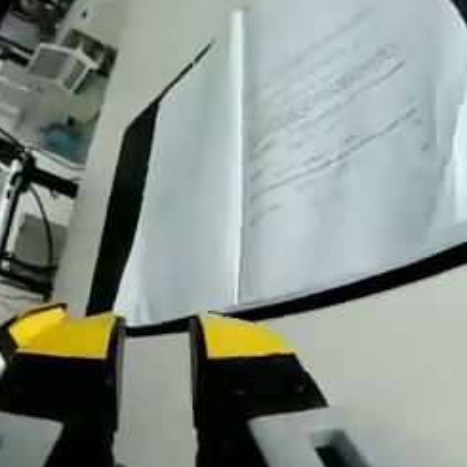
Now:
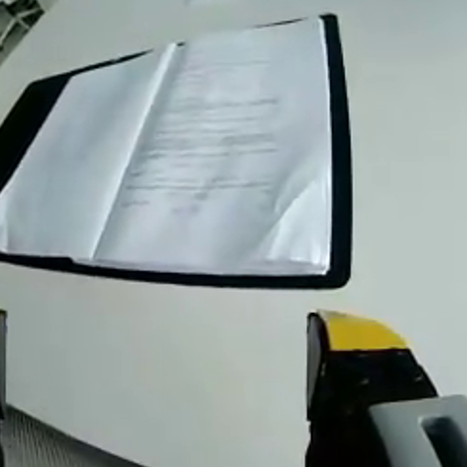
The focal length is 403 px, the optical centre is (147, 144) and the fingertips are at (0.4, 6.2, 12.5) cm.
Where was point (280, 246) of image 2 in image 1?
[466, 194]
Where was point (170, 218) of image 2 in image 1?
[312, 215]
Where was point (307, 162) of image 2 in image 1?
[449, 58]
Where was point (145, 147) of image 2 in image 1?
[254, 140]
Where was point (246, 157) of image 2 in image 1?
[373, 91]
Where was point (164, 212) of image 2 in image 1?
[303, 210]
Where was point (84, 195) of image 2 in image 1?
[209, 226]
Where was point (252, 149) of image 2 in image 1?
[375, 78]
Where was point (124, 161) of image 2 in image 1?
[237, 167]
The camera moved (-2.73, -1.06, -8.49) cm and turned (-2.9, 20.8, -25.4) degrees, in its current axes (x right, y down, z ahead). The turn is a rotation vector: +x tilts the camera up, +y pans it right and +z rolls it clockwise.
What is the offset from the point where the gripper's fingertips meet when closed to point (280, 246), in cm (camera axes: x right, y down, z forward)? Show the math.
In image 1: (466, 194)
Lens distortion: too large to triangulate
Estimated depth: about 25.1 cm
Right of the camera: about 8.8 cm
Down from the camera: about 6.8 cm
From the fingertips = (right, down, depth) - fingertips = (8.8, 6.8, 25.1) - (0.4, 6.2, 12.5) = (8.4, 0.6, 12.6) cm
Is that point where the fingertips would close? no
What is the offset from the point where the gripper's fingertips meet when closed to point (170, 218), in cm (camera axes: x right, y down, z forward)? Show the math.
In image 1: (312, 215)
Lens distortion: too large to triangulate
Estimated depth: about 31.3 cm
Right of the camera = (x - centre x) * depth / focal length = (170 - 147) * 31.3 / 403 = 1.8 cm
Down from the camera = (y - centre y) * depth / focal length = (218 - 144) * 31.3 / 403 = 5.7 cm
From the fingertips = (right, down, depth) - fingertips = (1.8, 5.7, 31.3) - (0.4, 6.2, 12.5) = (1.4, -0.5, 18.8) cm
Is that point where the fingertips would close? no
